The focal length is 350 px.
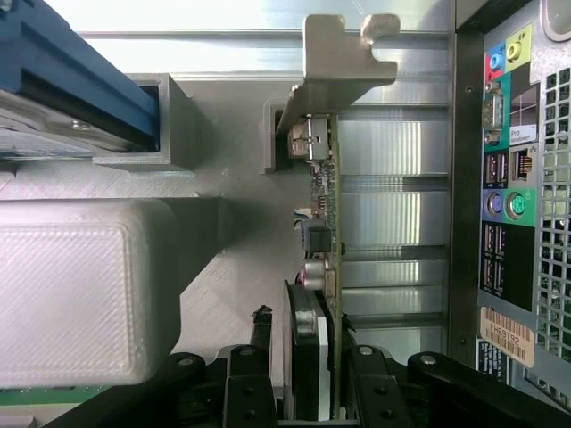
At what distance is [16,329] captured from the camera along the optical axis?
0.05m

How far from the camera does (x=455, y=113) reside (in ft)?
0.59

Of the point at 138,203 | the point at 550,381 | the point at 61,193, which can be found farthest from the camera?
the point at 61,193

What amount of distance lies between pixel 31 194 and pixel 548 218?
0.24 metres

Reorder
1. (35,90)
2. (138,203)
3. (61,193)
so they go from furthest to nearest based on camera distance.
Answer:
1. (61,193)
2. (35,90)
3. (138,203)

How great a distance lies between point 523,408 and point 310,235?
7.2cm

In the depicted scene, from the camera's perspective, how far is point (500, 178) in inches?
6.63

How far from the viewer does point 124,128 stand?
4.90 inches

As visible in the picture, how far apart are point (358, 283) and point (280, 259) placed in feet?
0.16

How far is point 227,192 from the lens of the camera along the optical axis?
19.0 centimetres

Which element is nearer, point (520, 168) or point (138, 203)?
point (138, 203)

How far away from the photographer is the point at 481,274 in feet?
0.60

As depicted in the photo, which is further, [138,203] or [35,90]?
[35,90]

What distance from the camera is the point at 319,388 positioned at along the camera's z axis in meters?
0.12

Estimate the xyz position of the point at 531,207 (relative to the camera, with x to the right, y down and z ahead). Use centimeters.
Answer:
(10.6, -0.5, 14.9)

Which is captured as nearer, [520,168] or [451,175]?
[520,168]

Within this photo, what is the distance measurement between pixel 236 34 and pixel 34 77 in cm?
13.7

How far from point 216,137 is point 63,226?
145 mm

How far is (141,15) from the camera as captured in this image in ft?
0.62

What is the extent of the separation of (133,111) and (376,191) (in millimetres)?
131

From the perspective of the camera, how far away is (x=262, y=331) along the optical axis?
0.421ft

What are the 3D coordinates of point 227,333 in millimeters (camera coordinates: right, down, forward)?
(-32, 65, 195)

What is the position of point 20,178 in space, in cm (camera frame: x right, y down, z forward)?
(-13.9, -2.1, 18.3)
